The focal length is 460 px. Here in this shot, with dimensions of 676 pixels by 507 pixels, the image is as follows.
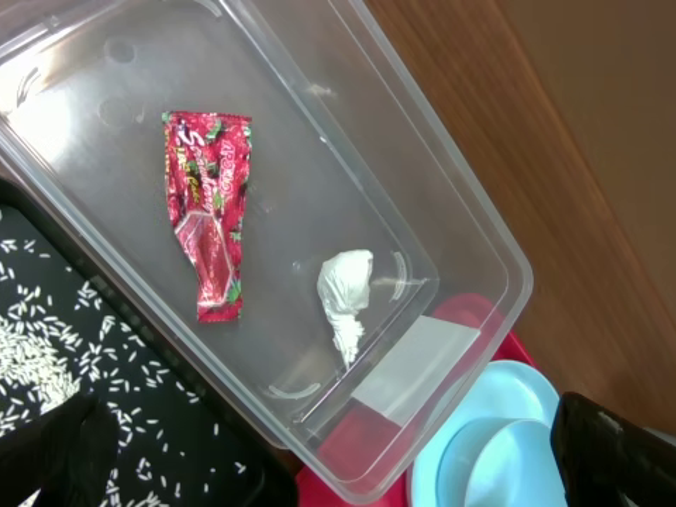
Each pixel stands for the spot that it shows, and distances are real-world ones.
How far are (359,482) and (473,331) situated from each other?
0.118 m

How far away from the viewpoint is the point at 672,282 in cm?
56.4

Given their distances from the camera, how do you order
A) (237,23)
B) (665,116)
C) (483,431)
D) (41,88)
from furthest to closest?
(665,116) > (483,431) > (237,23) > (41,88)

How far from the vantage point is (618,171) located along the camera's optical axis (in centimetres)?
51.8

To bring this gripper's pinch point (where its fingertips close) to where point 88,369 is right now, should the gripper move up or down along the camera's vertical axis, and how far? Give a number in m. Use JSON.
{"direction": "down", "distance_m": 0.036}

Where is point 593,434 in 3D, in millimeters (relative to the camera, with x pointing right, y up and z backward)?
(45, -32, -80)

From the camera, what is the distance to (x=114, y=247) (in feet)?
0.921

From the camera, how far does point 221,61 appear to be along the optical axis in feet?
1.056

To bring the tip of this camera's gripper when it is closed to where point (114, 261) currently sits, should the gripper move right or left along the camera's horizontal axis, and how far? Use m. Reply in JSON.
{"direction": "left", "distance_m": 0.094}

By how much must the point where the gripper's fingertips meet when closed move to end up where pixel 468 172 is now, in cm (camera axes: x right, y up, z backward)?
(8.2, 8.4, -18.8)

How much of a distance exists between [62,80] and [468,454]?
1.256 feet

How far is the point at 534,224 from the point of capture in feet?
1.512

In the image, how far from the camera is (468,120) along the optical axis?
0.428 metres

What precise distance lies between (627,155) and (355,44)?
410mm

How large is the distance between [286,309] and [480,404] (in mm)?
204

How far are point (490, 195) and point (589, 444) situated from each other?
0.379 meters

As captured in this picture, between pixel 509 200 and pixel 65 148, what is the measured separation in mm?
375

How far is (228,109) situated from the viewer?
0.322 metres

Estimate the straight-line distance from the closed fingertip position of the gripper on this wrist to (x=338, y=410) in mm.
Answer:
253

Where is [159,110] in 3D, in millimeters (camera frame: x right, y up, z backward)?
(-118, 95, -301)

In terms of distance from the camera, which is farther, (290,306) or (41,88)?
(290,306)

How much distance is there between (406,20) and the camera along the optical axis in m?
0.401

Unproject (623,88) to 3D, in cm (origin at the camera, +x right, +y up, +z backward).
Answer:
(32.7, 19.0, -52.3)

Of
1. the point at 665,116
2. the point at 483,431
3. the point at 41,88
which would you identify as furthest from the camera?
the point at 665,116

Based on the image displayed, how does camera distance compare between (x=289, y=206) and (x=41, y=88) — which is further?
(x=289, y=206)

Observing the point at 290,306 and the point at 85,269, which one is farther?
the point at 290,306

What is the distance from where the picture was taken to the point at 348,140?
35.3 centimetres
